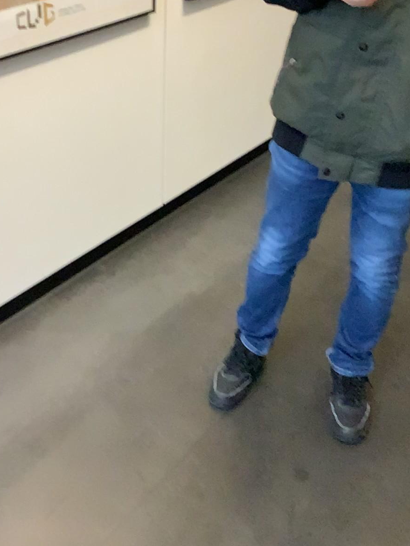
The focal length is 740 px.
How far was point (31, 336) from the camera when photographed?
2.31m

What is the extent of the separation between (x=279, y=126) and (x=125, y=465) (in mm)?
923

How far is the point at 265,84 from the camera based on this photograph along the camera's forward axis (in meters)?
3.17

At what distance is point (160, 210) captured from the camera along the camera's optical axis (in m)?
2.91

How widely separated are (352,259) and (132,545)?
839 millimetres

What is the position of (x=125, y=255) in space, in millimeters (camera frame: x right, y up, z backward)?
(-287, 62, -2682)

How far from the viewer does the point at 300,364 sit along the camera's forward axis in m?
2.25

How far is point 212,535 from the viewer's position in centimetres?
175

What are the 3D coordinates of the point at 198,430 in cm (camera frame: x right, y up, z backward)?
(-2, -42, -201)

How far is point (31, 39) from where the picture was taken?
1956 millimetres

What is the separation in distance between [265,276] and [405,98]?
0.61 m

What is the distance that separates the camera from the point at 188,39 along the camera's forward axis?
8.55 feet

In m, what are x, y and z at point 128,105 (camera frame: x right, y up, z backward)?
(-0.26, 0.57, -2.47)

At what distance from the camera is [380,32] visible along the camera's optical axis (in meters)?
1.41

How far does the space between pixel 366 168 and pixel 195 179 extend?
1488mm

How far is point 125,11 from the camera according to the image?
2222 mm

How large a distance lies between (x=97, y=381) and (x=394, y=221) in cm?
97
